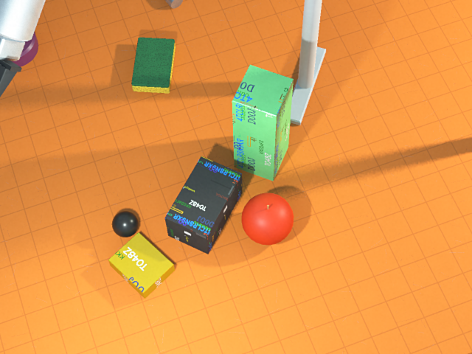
The camera sees the box seen at 141,265 at a depth of 1.44 m.
Ranking the ball seen at 125,224 and point 173,1 by depth, the farther comes out as point 173,1.
The z-distance from the camera to point 241,165 is 1.53 m.
The segment joining the sponge seen at 153,65 and point 241,165 has a length of 0.25 m.
Relative to the camera, the sponge seen at 153,65 sits at a depth of 1.61 m.
The depth of point 106,102 is 1.60 m.
The direct distance between the box seen at 141,265 and the ball seen at 125,224 works out to 0.07 m.
